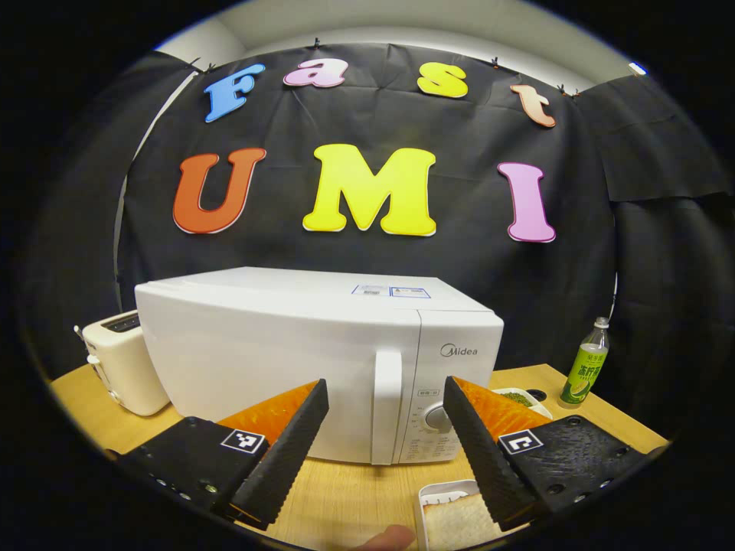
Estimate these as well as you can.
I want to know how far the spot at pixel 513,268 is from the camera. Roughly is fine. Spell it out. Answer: Fifty-nine centimetres.
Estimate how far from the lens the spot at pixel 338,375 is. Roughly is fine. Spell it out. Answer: Eighteen centimetres.
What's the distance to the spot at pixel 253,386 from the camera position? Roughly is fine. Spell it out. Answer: Nineteen centimetres.
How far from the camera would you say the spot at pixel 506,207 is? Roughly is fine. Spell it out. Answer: Fifty-nine centimetres.
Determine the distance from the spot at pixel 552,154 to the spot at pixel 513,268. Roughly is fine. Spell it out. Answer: Fifty-three centimetres.
